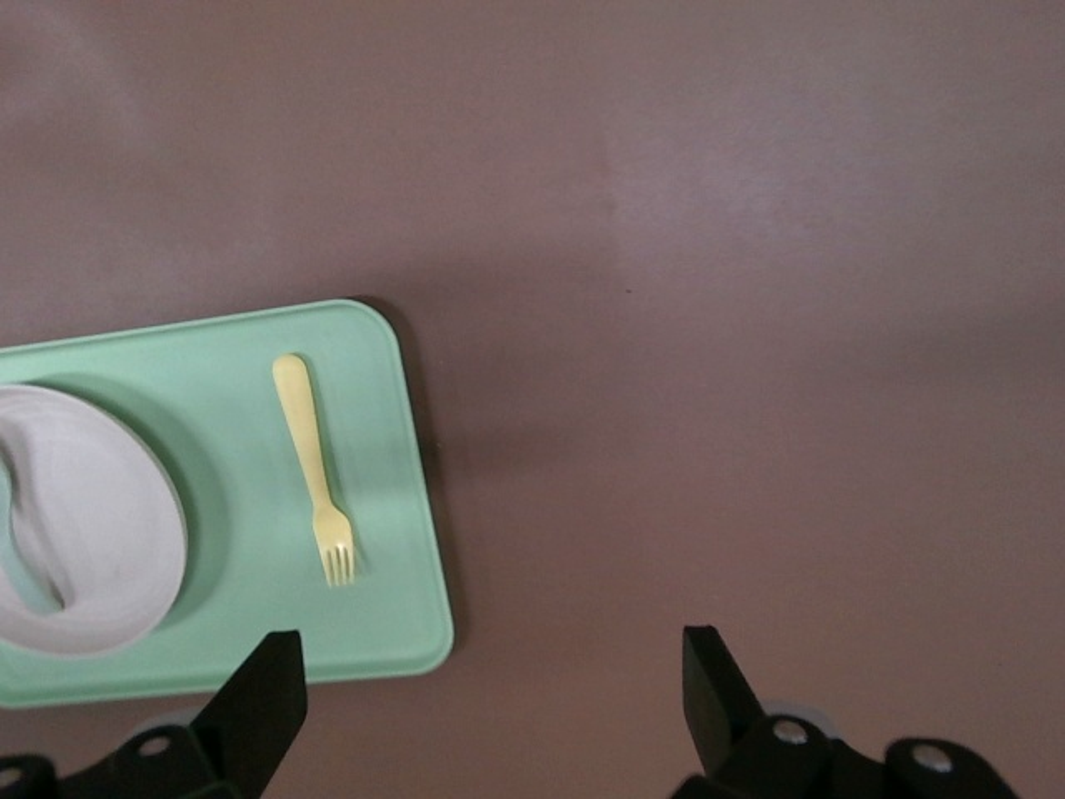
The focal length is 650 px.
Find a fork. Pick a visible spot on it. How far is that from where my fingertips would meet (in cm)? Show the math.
Where the fingertips would meet: at (494, 636), depth ≈ 16.4 cm
Fork: at (335, 540), depth ≈ 43.8 cm
Ahead = object depth - fingertip depth = 43.8 - 16.4 = 27.4 cm
Right of the fingertips ≈ -12.6 cm
Down from the fingertips ≈ 3.4 cm
Straight-line distance = sqrt(ahead^2 + right^2 + down^2) = sqrt(27.4^2 + (-12.6)^2 + 3.4^2) = 30.3 cm
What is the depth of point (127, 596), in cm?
46.0
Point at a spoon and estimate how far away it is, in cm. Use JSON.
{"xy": [35, 591], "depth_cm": 46.3}
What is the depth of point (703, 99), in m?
0.36
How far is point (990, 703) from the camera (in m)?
0.44
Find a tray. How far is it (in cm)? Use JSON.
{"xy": [190, 383], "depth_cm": 41.9}
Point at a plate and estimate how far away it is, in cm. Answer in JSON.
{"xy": [97, 525], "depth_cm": 44.8}
